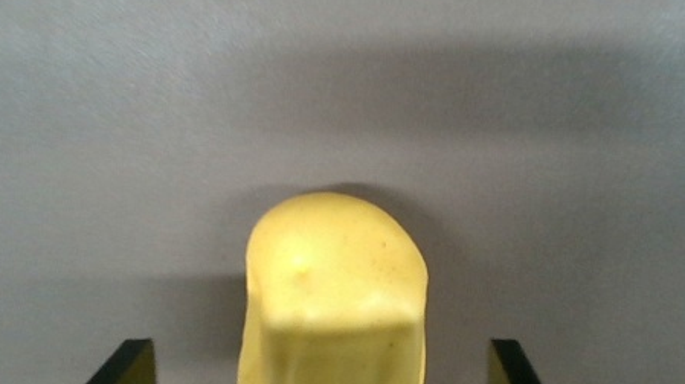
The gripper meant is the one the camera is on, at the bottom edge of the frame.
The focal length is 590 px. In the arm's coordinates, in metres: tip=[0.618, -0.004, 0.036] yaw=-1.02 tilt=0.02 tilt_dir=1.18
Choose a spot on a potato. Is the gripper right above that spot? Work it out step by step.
Potato: at (331, 363)
Going straight down, the gripper lands at: (323, 380)
Offset right in the image ≈ 0.003 m
Offset up in the image ≈ 0.006 m
Image right, in the arm's axes = (cos(yaw), sin(yaw)) = (cos(-1.02), sin(-1.02)) = (0.523, -0.852)
Image up, in the arm's axes = (-sin(yaw), cos(yaw)) = (0.852, 0.523)
Move = offset right · image right + offset up · image up = 0.003 · (0.523, -0.852) + 0.006 · (0.852, 0.523) = (0.007, 0.001) m
Target = tip + move = (0.618, -0.004) + (0.007, 0.001) = (0.625, -0.003) m
Distance to move = √(0.007² + 0.001²) = 0.007 m
Lined up (within 0.02 m)? 0.007 < 0.02, so yes
